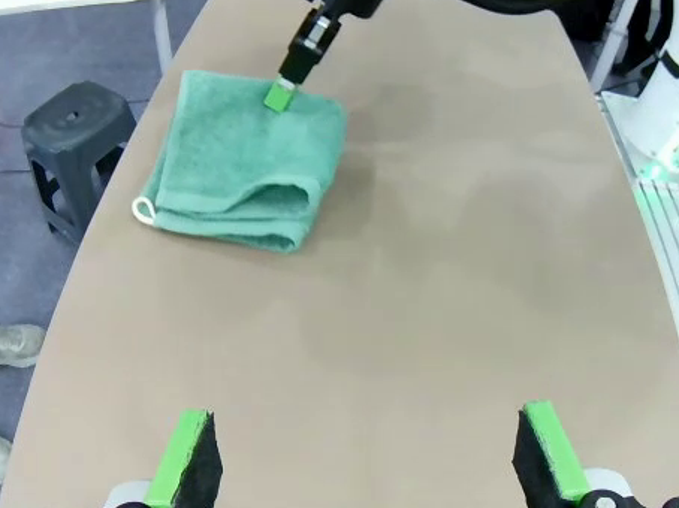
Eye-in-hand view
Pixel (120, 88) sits 2.04 m from the camera.
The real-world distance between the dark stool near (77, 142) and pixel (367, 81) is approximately 0.93 m.
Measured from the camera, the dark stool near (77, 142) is 1.27 m away.
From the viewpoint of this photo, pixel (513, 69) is 0.72 m away.
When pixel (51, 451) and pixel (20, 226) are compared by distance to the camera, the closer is pixel (51, 451).
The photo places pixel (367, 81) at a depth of 0.67 m.
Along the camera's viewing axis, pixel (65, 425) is 0.38 m out.
